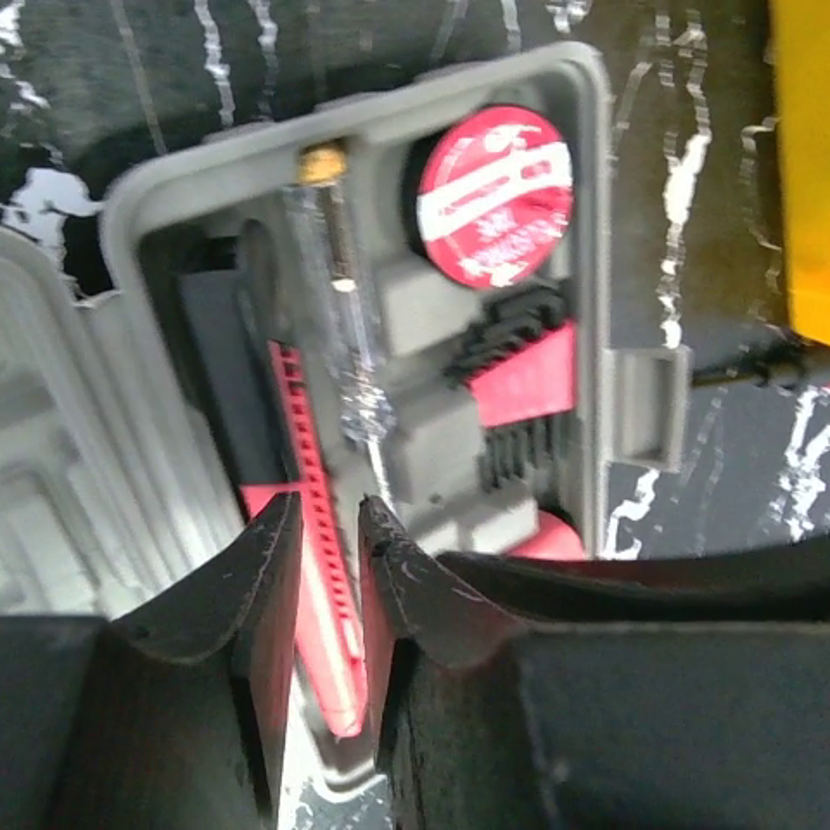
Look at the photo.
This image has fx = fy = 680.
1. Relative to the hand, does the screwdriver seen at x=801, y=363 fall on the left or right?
Right, no doubt.
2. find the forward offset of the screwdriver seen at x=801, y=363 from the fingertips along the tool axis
The screwdriver seen at x=801, y=363: 11 cm.
